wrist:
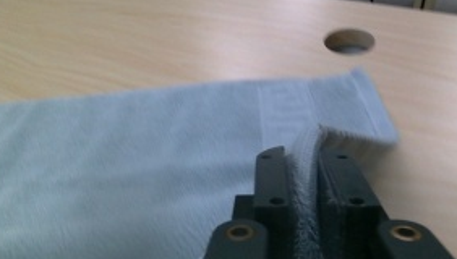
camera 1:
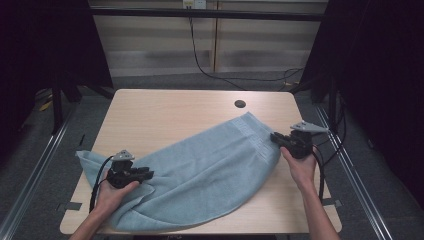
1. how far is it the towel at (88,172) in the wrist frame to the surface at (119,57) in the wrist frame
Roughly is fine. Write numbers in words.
one hundred fifty-nine millimetres
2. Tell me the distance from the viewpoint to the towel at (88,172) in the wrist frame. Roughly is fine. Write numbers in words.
two hundred seventy-one millimetres
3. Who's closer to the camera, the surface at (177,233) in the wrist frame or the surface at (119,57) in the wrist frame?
the surface at (177,233) in the wrist frame
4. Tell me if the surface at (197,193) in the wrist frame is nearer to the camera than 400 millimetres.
yes
